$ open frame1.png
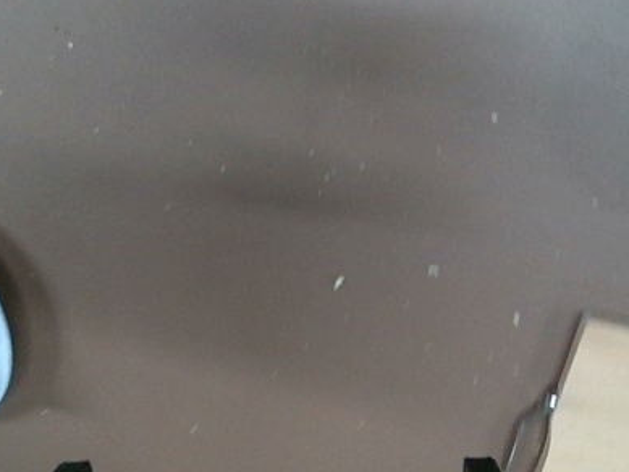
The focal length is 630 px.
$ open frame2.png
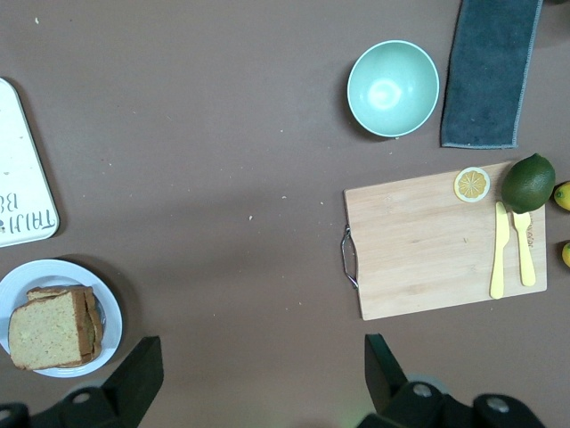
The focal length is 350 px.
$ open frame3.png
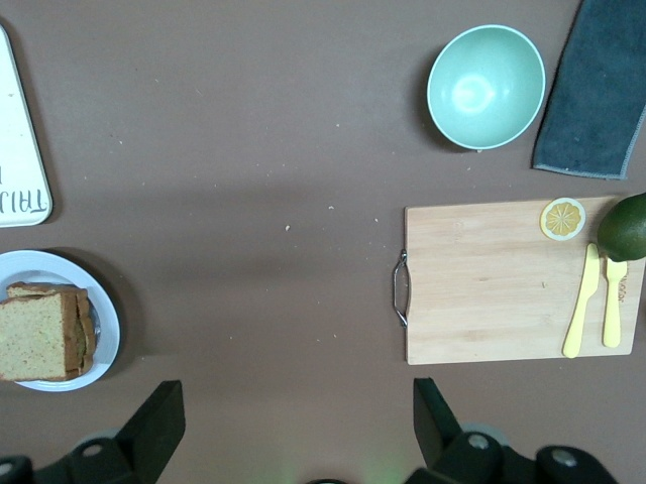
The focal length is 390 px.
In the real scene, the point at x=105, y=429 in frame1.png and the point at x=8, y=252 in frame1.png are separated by 6.8 inches, point to point.
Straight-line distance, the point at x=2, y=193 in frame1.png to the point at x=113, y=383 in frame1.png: 7.1 inches.
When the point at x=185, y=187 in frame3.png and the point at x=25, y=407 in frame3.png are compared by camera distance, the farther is the point at x=25, y=407 in frame3.png.
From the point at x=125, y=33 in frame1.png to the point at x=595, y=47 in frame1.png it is 11.7 inches.
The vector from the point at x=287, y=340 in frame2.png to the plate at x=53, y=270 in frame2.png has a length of 16.6 inches.
